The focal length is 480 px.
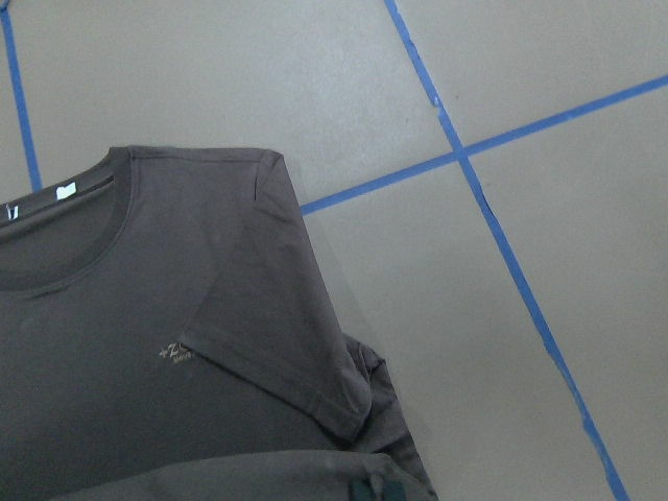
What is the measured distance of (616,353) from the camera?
40.0 centimetres

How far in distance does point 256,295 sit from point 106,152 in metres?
0.21

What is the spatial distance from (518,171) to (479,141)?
0.05 metres

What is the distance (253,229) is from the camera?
44.5 centimetres

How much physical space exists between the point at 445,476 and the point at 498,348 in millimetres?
112

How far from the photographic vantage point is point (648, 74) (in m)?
0.47

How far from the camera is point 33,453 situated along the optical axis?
1.322ft

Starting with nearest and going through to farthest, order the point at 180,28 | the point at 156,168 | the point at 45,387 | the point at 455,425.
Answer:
1. the point at 455,425
2. the point at 45,387
3. the point at 156,168
4. the point at 180,28

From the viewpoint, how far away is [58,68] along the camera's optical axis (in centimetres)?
51.1

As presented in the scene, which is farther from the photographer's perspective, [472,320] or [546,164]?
[546,164]

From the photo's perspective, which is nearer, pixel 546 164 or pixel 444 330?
pixel 444 330

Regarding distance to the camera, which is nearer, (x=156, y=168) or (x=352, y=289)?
(x=352, y=289)

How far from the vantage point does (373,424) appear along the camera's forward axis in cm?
39.5

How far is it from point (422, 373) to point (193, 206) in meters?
0.26

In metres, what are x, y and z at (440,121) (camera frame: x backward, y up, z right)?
(-0.469, 0.124, 0.103)

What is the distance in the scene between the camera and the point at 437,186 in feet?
1.48

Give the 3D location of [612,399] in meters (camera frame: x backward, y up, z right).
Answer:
(-0.390, -0.122, 0.224)

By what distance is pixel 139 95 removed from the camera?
1.627ft

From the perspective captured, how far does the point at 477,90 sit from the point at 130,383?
0.42 meters

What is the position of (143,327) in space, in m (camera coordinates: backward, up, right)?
(-0.428, -0.069, -0.170)

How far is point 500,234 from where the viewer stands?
0.43 meters

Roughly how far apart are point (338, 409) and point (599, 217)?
286mm

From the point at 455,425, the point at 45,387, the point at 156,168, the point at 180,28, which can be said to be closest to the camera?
the point at 455,425
